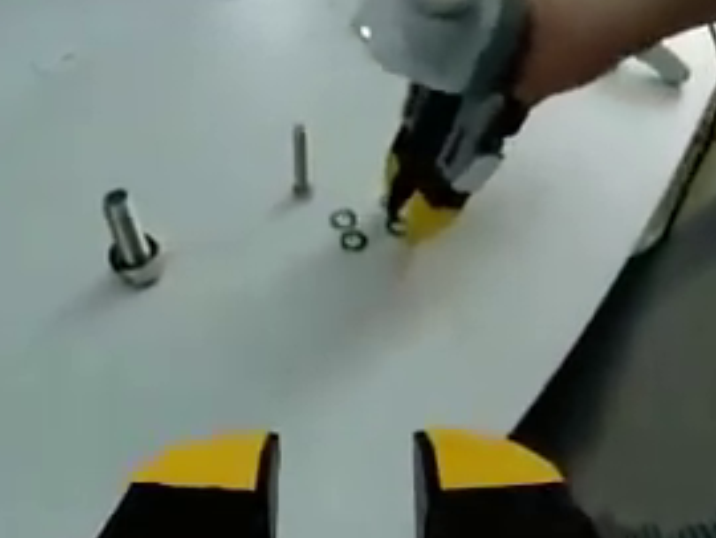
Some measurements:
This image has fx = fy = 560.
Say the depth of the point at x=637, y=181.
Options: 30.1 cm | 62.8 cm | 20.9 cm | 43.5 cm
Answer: 43.5 cm
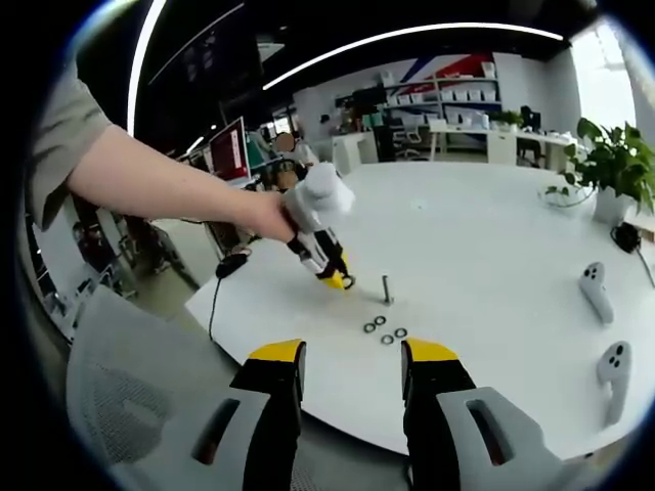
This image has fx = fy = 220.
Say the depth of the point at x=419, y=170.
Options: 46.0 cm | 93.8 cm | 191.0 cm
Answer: 93.8 cm
